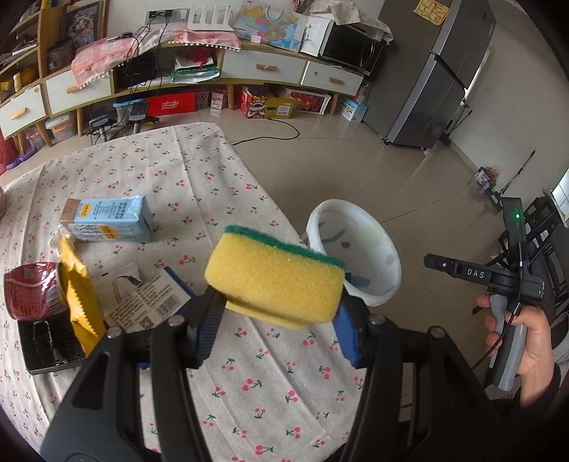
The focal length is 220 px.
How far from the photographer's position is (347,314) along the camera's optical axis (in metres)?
0.084

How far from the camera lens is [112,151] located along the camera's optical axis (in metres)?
0.298

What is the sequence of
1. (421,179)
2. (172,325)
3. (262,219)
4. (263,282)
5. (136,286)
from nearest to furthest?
(172,325), (263,282), (136,286), (262,219), (421,179)

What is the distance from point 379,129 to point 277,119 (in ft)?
2.623

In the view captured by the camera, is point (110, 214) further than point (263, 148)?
No

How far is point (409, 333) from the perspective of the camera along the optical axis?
67 mm

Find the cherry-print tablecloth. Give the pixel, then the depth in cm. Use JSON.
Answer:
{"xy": [270, 391], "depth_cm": 16.3}

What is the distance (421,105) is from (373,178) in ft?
2.533

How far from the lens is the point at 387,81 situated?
115.4 cm

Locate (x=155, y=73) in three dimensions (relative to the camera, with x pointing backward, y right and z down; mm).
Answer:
(-752, -578, -722)

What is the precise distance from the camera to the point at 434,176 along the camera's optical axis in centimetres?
135.5

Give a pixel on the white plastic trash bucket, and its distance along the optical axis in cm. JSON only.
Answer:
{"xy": [389, 263], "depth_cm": 34.6}

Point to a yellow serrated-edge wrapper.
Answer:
[80, 302]

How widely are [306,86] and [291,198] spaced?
2.670ft

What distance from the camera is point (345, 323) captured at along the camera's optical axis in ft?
0.276

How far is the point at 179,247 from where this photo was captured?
0.235 m

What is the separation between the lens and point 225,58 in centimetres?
81.0

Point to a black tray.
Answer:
(50, 345)

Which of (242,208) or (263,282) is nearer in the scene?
(263,282)

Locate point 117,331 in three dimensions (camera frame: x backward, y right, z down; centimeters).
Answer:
(-6.2, -6.2, 4.3)

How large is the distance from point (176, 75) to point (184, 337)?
109.0cm

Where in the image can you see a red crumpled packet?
(30, 288)
